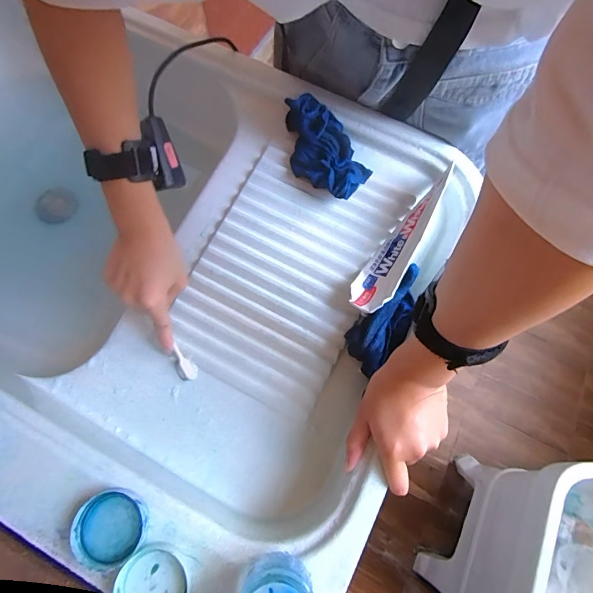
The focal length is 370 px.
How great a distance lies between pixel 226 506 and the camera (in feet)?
1.26

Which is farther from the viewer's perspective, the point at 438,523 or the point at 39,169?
the point at 438,523

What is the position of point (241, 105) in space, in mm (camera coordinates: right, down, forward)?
(-73, -253, 495)

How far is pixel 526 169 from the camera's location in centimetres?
14.8

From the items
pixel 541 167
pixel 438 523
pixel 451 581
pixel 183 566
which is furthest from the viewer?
pixel 438 523

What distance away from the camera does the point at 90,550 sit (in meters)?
0.30

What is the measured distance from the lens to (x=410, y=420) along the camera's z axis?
0.32m

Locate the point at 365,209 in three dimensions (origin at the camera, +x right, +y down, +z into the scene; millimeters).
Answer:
(84, -105, 454)

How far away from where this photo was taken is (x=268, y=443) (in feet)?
1.32

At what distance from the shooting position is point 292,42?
45.3cm

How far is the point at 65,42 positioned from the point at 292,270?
0.29 m

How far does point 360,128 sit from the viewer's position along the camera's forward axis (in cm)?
46.6

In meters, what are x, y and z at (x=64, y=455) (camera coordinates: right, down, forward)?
(-0.206, 0.142, 0.332)

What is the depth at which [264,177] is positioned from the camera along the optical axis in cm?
47.0

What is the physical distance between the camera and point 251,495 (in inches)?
15.22

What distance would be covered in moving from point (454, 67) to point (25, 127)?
0.79 meters

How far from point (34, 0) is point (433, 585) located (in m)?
1.24

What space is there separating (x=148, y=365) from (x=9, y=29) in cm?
69.4

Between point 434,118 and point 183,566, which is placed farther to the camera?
point 434,118

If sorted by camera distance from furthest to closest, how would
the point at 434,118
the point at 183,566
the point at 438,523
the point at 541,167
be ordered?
the point at 438,523, the point at 434,118, the point at 183,566, the point at 541,167

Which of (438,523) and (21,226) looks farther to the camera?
(438,523)

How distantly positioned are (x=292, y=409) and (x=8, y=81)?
2.598 ft

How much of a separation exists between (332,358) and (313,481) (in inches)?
5.09
